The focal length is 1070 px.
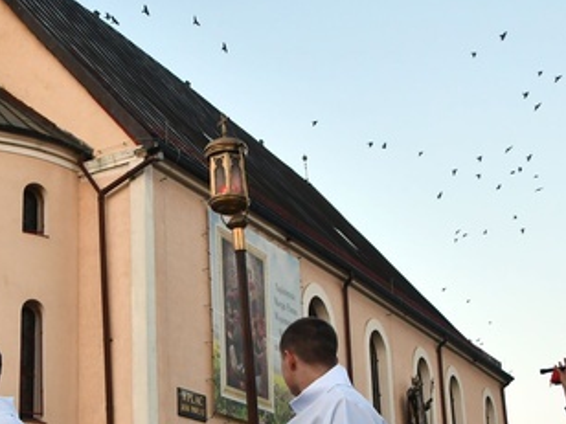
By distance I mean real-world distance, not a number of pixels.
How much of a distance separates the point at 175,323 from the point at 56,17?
9514 millimetres

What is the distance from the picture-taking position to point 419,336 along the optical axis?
111 ft

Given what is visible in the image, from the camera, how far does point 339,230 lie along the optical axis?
35.7 meters

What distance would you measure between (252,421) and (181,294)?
14979 millimetres

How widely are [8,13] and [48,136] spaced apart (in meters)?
4.61

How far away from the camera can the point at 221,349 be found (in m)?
20.8

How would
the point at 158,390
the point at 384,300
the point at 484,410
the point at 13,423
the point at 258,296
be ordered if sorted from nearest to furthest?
the point at 13,423 → the point at 158,390 → the point at 258,296 → the point at 384,300 → the point at 484,410

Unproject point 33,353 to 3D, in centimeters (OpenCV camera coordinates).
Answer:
(-447, 255, 1879)

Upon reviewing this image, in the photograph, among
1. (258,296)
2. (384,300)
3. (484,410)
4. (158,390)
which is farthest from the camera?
(484,410)

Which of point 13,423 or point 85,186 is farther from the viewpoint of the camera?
point 85,186

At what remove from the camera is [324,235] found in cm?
3008

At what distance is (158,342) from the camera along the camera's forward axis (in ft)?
62.0

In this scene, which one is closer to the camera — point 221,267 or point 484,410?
point 221,267

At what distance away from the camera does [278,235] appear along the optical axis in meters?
24.5

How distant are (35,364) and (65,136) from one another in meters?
4.60

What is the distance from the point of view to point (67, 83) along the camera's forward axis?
71.3ft

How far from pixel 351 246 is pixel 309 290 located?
8498 millimetres

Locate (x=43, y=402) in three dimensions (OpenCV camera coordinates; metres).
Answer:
(-4.21, 3.37, 18.38)

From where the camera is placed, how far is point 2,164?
19184 mm

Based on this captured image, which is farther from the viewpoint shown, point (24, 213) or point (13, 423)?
point (24, 213)

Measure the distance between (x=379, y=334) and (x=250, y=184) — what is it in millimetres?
6485

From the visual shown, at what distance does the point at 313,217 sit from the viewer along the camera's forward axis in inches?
1273

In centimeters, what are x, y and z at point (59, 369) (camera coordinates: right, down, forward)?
(-400, 284, 1882)
